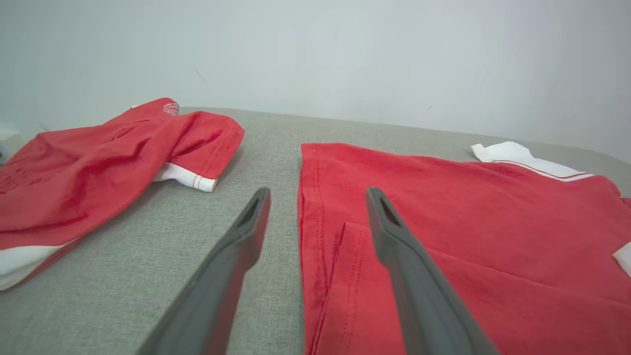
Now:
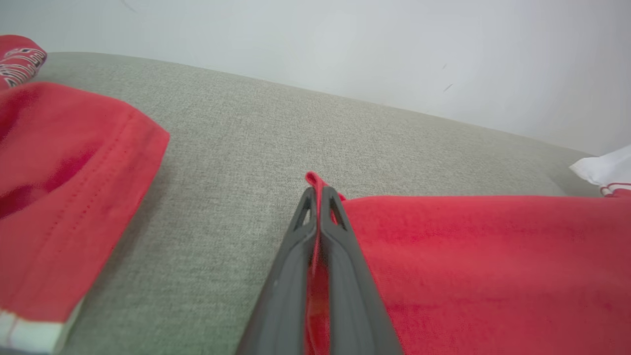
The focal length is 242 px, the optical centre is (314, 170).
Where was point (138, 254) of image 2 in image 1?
[234, 172]
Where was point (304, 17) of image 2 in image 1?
[313, 72]
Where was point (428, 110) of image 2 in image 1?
[418, 126]
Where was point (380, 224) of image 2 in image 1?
[333, 159]
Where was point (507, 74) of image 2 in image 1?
[478, 90]
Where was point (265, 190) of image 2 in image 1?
[284, 155]
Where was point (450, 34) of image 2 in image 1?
[420, 68]
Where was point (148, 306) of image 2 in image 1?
[239, 184]
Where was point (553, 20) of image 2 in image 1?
[504, 45]
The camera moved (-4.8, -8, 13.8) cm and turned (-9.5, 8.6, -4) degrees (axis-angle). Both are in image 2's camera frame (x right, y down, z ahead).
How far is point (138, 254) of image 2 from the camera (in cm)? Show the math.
Match in image 1: (234, 172)
Lens distortion: small
With the camera's turn undone = (234, 172) rotated by (9.5, -8.6, 4) degrees = (191, 123)
Parallax in y = 123 − 254 = -131 px
Pixels from centre = 123 − 170 = -47 px
Depth = (focal length × move down − pixels from centre × move ahead) / parallax = (242 × (-8) − (-47) × 13.8) / (-131) = (-1936 − (-648.6)) / (-131) = -1287.4 / (-131) = 9.8 cm
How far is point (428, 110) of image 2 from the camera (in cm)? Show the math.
Match in image 1: (418, 126)
Lens distortion: small
With the camera's turn undone = (418, 126) rotated by (9.5, -8.6, 4) degrees = (385, 93)
Parallax in x = 385 − 428 = -43 px
Pixels from centre = 385 − 314 = 71 px
Depth = (focal length × move right − pixels from centre × move ahead) / parallax = (242 × (-4.8) − 71 × 13.8) / (-43) = (-1161.6 − 979.8) / (-43) = -2141.4 / (-43) = 49.8 cm
